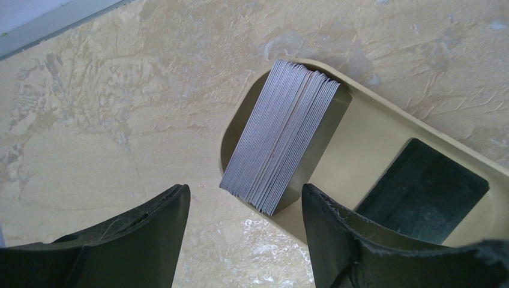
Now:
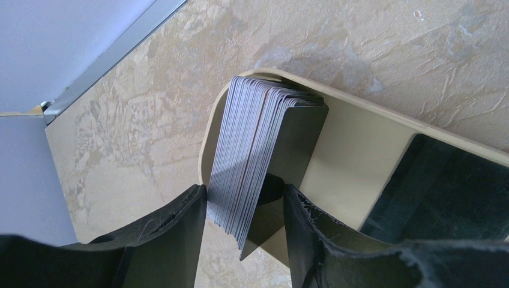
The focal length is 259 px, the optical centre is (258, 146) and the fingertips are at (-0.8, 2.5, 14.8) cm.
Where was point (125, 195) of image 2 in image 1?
[85, 166]
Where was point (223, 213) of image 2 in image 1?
[246, 181]
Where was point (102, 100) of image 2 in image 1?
[67, 55]
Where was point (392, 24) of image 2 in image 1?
[393, 31]
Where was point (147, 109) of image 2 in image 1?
[131, 73]
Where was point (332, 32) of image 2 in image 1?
[343, 29]
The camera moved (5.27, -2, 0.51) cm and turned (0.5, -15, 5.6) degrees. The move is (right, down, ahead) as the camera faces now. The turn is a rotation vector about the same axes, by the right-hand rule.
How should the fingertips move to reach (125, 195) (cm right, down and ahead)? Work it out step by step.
Same point in image 1: (85, 166)
Lens distortion: small
Without the rotation = (85, 166) rotated by (-0.5, 15, -5.6) degrees = (172, 177)
Shift in x = 172 − 125 = 47 px
Pixels from centre = 172 − 258 = -86 px
Depth = (focal length × move right − pixels from centre × move ahead) ÷ shift = (259 × 5.27 − (-86) × 0.51) ÷ 47 = (1364.93 − (-43.86)) ÷ 47 = 1408.79 ÷ 47 = 30.0 cm
Right of the camera = (x − centre x) × depth ÷ focal length = (125 − 258) × 30.0 ÷ 259 = -15.4 cm
Down from the camera = (y − centre y) × depth ÷ focal length = (195 − 146) × 30.0 ÷ 259 = 5.7 cm
Offset = (right, down, depth) − fingertips = (-15.4, 5.7, 30.0) − (-0.8, 2.5, 14.8) = (-14.6, 3.2, 15.2) cm
Between the fingers? no
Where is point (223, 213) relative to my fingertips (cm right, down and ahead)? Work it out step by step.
Same point in image 1: (246, 181)
Lens distortion: small
Without the rotation = (246, 181) rotated by (-0.5, 15, -5.6) degrees = (318, 182)
Shift in x = 318 − 223 = 95 px
Pixels from centre = 318 − 258 = 60 px
Depth = (focal length × move right − pixels from centre × move ahead) ÷ shift = (259 × 5.27 − 60 × 0.51) ÷ 95 = (1364.93 − 30.6) ÷ 95 = 1334.33 ÷ 95 = 14.0 cm
Right of the camera = (x − centre x) × depth ÷ focal length = (223 − 258) × 14.0 ÷ 259 = -1.9 cm
Down from the camera = (y − centre y) × depth ÷ focal length = (213 − 146) × 14.0 ÷ 259 = 3.6 cm
Offset = (right, down, depth) − fingertips = (-1.9, 3.6, 14.0) − (-0.8, 2.5, 14.8) = (-1.1, 1.1, -0.8) cm
Between the fingers? yes
